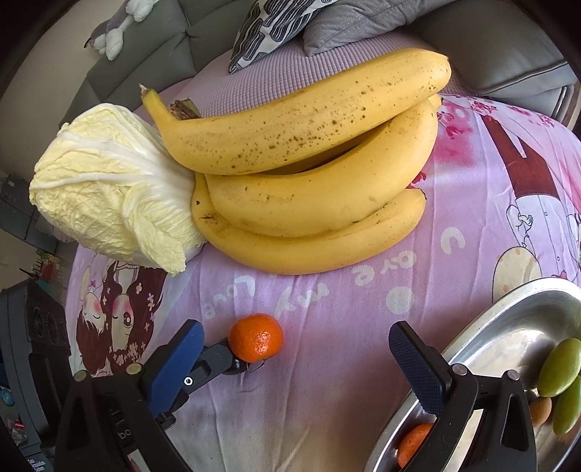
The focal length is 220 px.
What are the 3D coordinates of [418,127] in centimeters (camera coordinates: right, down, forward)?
(7.2, -7.5, 10.0)

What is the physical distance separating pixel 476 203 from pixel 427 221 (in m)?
0.05

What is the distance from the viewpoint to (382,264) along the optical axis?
148mm

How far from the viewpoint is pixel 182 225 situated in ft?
0.49

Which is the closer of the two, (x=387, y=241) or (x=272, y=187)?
(x=272, y=187)

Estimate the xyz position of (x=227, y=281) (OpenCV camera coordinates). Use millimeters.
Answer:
(-56, 21, 180)

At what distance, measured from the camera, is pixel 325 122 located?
9.1 centimetres

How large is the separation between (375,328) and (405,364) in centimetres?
4.9

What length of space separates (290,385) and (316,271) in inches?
3.32

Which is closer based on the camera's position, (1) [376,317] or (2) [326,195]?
(2) [326,195]

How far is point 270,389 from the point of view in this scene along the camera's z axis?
0.471 ft

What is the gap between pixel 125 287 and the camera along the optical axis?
0.23m

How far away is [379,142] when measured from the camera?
0.350 ft

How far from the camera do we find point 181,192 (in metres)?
0.14

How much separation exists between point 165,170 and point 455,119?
274 millimetres

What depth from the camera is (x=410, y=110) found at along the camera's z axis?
10.0 centimetres

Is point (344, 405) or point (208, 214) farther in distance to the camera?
point (208, 214)
